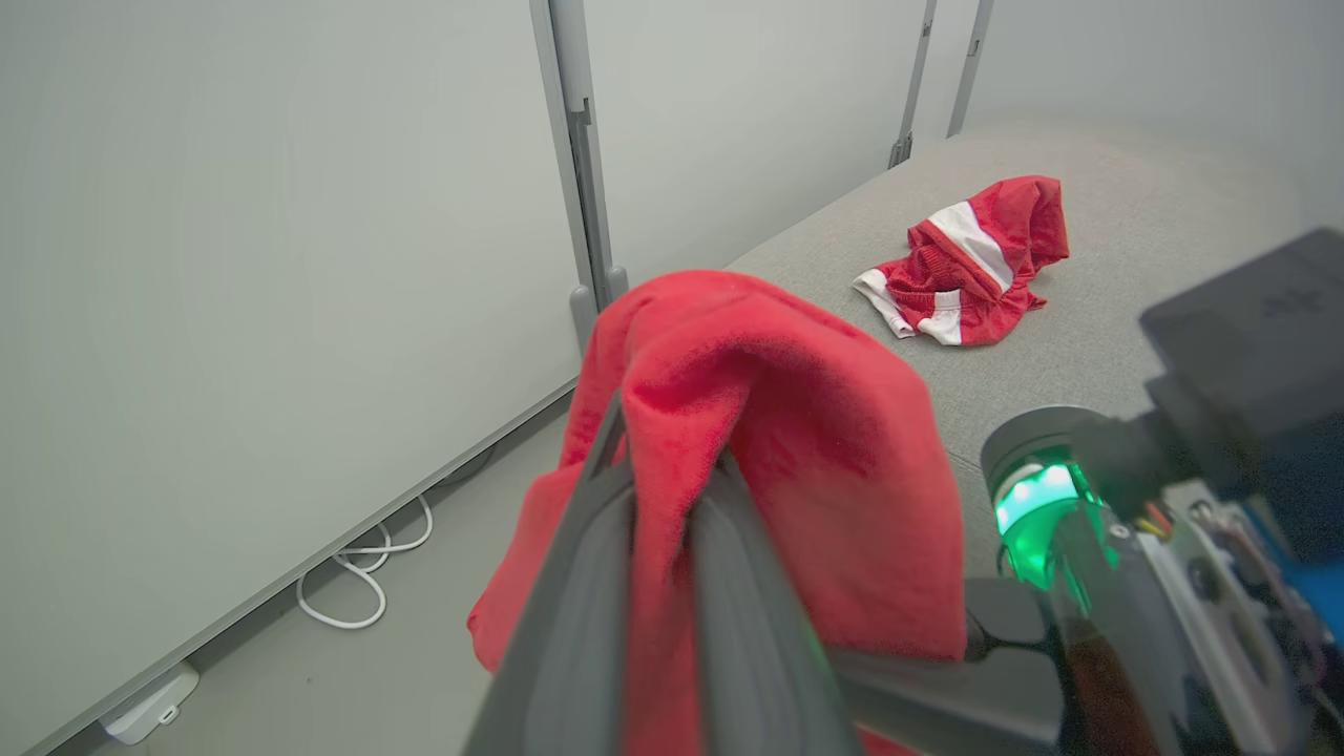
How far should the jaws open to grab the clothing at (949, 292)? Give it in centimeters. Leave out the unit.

11.7

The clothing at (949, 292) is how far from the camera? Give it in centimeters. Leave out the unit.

44.0

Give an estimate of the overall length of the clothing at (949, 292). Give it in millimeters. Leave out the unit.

191

